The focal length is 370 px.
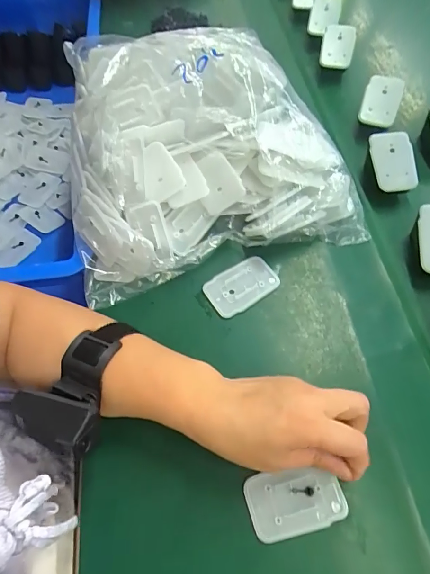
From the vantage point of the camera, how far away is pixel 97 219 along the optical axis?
35.4cm

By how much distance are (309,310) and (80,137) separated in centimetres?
28.8

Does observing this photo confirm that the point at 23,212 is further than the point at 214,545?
Yes

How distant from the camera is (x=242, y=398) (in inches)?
10.36

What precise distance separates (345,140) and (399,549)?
0.421m

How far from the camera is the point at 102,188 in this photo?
1.225 ft

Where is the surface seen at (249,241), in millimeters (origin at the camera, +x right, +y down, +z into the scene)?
(35, -45, 368)

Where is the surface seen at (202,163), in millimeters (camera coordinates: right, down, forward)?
(-12, -126, 374)

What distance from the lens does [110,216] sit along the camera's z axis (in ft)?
1.162

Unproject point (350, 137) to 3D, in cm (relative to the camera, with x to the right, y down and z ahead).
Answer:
(16.9, -18.7, 46.2)

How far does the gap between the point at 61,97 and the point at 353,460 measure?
0.711 m

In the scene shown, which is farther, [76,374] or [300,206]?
[300,206]

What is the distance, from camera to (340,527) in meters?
0.268

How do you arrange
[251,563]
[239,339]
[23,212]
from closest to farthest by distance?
[251,563]
[239,339]
[23,212]

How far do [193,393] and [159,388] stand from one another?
2.6 cm

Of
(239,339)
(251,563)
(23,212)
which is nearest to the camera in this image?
(251,563)

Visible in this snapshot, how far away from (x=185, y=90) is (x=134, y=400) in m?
0.312

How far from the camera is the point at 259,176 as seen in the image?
0.370 meters

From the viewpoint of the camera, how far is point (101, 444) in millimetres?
288

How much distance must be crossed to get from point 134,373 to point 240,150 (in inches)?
9.55

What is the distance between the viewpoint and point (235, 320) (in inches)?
13.72

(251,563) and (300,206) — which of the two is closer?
(251,563)

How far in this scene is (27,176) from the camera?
1.903 ft
